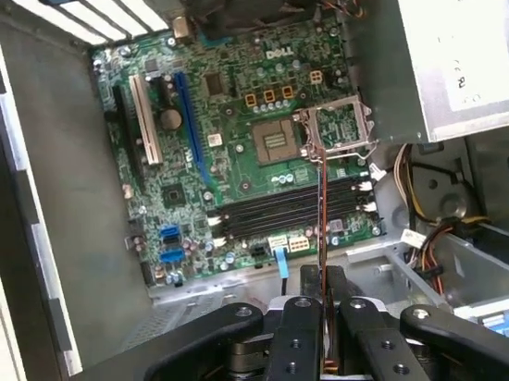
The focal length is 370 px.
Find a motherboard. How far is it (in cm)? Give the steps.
Location: (217, 123)
Edge pixels: (118, 169), (366, 122)
Size in pixels = √((366 - 118)² + (169 - 122)²) = 252 px
Real size ≈ 24.5 cm
Distance from the camera = focal length · real size / size in pixels = 370 · 24.5 / 252 = 36.0 cm
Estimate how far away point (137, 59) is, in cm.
35.5
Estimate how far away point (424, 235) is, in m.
0.376
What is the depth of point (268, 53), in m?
0.359
